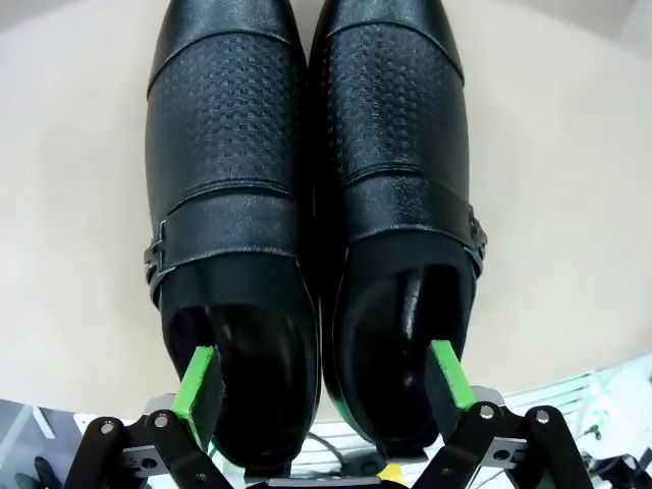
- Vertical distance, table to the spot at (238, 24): 4 centimetres.
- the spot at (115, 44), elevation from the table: 0 centimetres.
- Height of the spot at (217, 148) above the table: 7 centimetres.
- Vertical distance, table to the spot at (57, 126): 0 centimetres.
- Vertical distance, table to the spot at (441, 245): 10 centimetres.
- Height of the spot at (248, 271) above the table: 10 centimetres.
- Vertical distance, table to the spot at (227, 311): 10 centimetres.
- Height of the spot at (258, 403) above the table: 10 centimetres.
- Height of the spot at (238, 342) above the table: 10 centimetres.
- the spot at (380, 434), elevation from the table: 10 centimetres.
